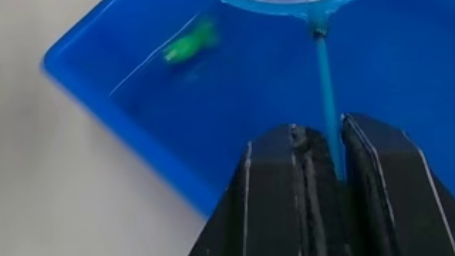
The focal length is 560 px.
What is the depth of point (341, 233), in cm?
6.6
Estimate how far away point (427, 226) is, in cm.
6.3
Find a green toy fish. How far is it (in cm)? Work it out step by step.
Pixel: (201, 37)
Endpoints: (164, 56), (215, 28)
Size in the image = √((215 − 164)² + (56 − 28)²) = 58 px
Actual size ≈ 3.7 cm
Distance = focal length × actual size / size in the image = 560 × 3.7 / 58 = 35.7 cm
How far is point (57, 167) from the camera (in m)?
0.368
